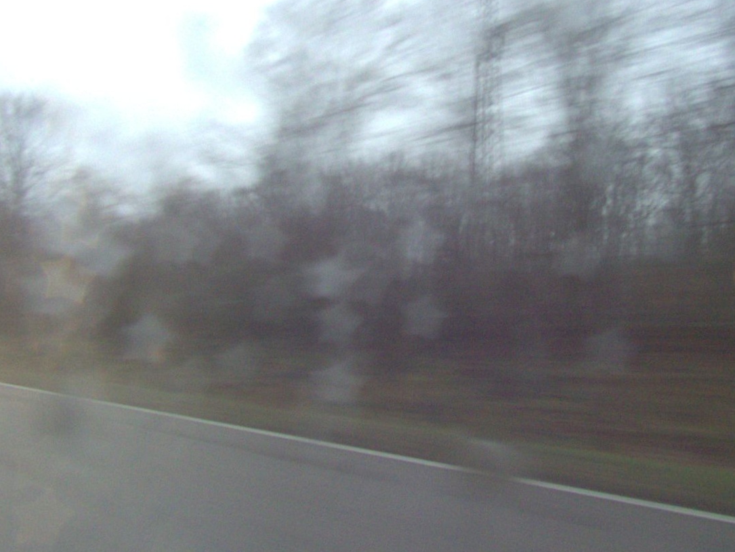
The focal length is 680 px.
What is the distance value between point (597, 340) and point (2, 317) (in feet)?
70.9

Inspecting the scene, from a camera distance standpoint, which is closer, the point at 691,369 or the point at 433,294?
the point at 691,369

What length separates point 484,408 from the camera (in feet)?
29.7

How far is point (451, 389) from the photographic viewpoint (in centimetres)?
999

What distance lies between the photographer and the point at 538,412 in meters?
8.89

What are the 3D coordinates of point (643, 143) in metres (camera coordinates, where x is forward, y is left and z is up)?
(9.43, -3.85, 1.79)

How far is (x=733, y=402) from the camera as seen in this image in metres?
7.59

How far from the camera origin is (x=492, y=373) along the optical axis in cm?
994

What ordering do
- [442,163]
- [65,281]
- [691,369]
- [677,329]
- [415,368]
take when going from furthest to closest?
1. [65,281]
2. [442,163]
3. [415,368]
4. [677,329]
5. [691,369]

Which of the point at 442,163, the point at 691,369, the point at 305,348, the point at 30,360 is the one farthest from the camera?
the point at 30,360

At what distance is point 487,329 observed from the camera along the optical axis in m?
11.1

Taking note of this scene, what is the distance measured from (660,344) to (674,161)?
7.79ft

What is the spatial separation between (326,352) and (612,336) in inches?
211

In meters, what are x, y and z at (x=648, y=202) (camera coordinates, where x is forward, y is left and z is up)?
(9.58, -4.00, 1.01)

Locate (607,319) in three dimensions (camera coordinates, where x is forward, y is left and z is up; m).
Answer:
(9.60, -3.44, -0.61)

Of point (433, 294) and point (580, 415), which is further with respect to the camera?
point (433, 294)

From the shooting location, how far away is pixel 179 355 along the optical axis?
1596cm

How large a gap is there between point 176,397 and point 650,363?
25.8 feet

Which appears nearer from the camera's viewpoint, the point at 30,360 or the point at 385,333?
the point at 385,333

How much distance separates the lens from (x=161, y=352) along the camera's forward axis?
54.4 ft

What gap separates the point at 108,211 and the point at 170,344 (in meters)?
7.12

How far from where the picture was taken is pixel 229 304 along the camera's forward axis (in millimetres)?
15764

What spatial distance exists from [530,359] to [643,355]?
157 cm
